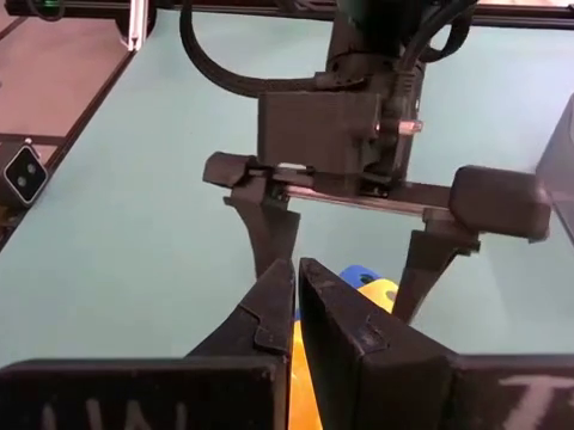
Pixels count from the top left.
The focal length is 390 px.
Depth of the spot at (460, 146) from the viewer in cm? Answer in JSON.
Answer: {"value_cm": 44.0}
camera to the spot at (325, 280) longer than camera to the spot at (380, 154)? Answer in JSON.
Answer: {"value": false}
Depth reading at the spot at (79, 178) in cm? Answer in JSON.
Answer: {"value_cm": 39.0}
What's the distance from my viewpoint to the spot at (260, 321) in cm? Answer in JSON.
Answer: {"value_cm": 6.9}
